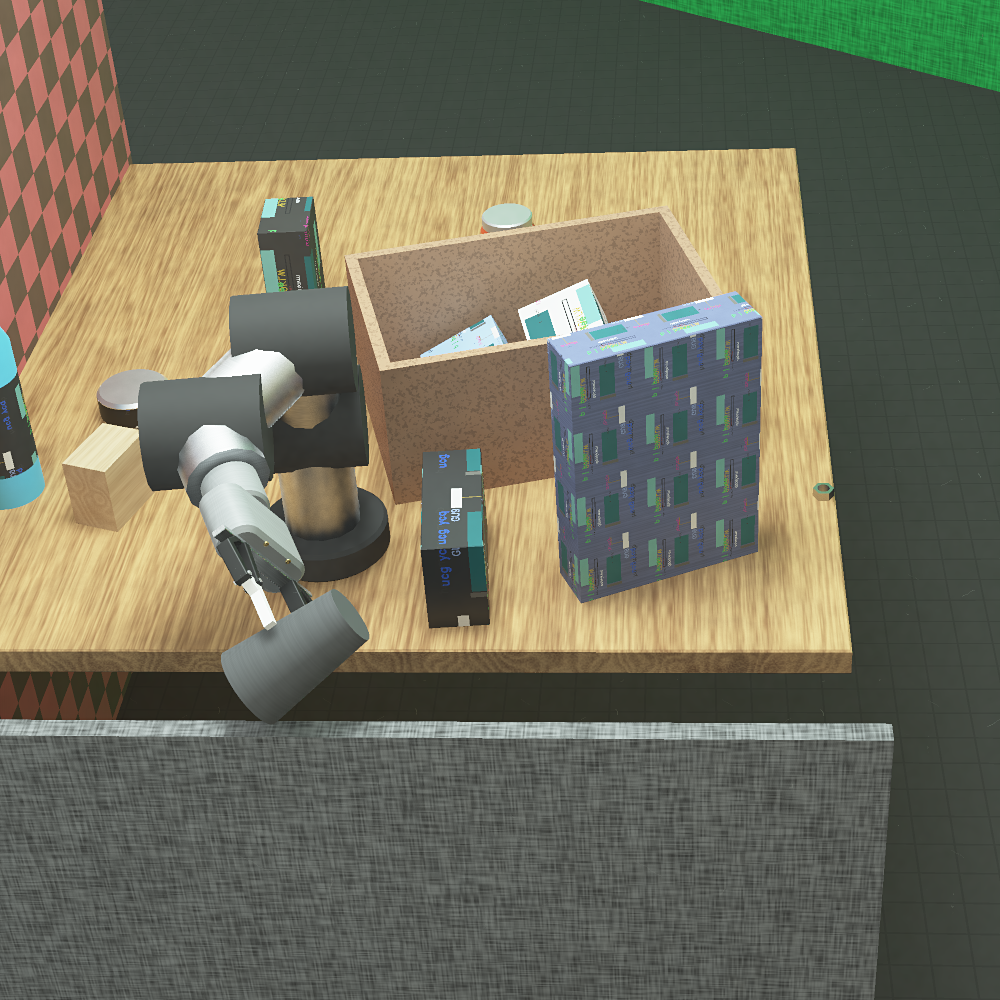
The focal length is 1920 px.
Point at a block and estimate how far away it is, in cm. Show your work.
Pixel: (107, 478)
Opposite edges: (94, 431), (121, 527)
Size in pixels = √((121 − 94)² + (527 − 431)²) = 100 px
Physical size ≈ 10.9 cm
Distance from the camera = focal length × physical size ÷ size in pixels = 1920 × 10.9 ÷ 100 = 209.3 cm
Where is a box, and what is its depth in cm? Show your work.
Pixel: (454, 539)
Opposite edges: (421, 539), (487, 537)
Size in pixels = √((487 − 421)² + (539 − 537)²) = 66 px
Physical size ≈ 6.4 cm
Distance from the camera = focal length × physical size ÷ size in pixels = 1920 × 6.4 ÷ 66 = 186.2 cm
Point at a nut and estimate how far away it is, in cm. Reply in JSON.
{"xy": [823, 491], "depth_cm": 203.6}
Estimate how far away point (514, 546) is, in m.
1.99
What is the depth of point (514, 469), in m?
2.07
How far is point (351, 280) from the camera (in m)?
2.13
